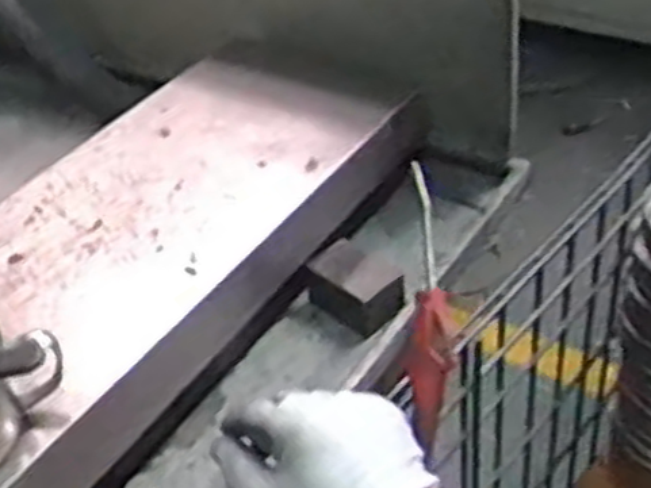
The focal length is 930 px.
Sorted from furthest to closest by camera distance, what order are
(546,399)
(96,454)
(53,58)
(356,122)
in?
(53,58)
(356,122)
(546,399)
(96,454)

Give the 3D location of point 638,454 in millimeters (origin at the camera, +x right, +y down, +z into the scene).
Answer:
(292, 197, 855)

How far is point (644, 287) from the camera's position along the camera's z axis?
747 mm

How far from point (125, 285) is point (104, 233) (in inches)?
2.88

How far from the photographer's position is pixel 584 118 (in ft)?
7.53

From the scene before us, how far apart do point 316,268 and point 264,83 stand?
0.860 ft

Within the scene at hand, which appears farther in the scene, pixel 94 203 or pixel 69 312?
pixel 94 203

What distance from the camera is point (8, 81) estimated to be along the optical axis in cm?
130.6

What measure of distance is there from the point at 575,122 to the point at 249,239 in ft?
5.59

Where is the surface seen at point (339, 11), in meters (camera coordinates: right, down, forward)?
(0.015, -0.264, 1.055)

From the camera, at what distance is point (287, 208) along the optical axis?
2.720 feet

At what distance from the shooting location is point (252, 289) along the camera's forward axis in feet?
2.71

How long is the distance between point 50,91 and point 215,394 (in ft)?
1.96

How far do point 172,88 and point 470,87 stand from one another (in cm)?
32.5

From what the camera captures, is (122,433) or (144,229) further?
(144,229)

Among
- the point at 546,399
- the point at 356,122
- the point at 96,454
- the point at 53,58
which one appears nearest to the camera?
the point at 96,454

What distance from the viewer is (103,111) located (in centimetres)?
122.3

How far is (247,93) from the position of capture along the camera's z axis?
3.258 feet

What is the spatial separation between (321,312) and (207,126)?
226 mm

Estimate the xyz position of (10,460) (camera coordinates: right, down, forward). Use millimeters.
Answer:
(-207, 142, 626)

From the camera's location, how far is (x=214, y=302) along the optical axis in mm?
779

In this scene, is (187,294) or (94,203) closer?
(187,294)

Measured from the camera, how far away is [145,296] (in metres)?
0.76
